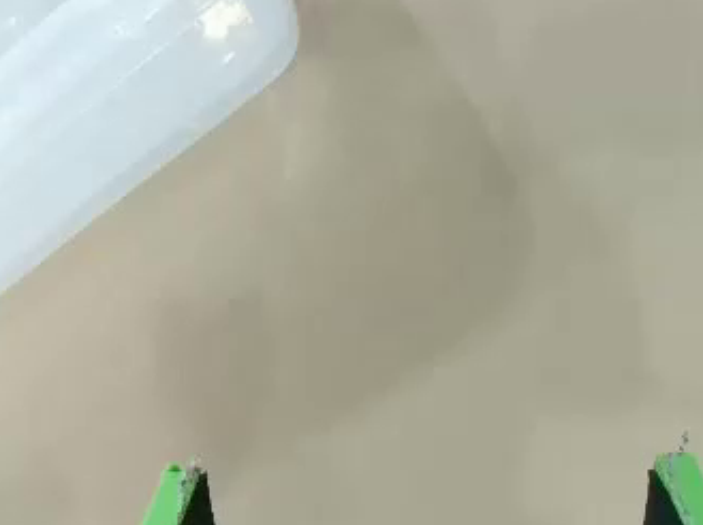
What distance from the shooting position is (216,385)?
257 mm

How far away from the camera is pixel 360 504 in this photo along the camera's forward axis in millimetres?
242

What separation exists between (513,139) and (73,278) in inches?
6.46

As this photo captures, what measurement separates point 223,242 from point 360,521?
104mm

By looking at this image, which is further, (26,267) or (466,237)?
(26,267)

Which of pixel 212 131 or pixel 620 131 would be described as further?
pixel 212 131

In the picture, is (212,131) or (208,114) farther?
(212,131)

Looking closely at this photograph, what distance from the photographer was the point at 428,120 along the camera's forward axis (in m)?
0.253

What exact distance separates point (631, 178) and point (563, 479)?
99 millimetres

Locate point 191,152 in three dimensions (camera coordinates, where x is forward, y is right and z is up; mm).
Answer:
(270, -57, 39)

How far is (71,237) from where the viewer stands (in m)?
0.276

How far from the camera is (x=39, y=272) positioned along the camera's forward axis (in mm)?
278

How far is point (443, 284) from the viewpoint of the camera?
245 mm

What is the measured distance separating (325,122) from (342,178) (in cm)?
2.1

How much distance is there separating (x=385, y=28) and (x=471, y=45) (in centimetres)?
3.0

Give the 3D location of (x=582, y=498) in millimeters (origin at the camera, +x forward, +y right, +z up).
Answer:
(228, 71, -74)

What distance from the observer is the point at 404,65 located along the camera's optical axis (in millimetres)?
257

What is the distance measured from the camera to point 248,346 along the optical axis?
0.256 meters

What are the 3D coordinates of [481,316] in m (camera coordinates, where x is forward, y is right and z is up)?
(0.241, 0.041, -0.017)

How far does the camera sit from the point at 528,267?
24.0cm
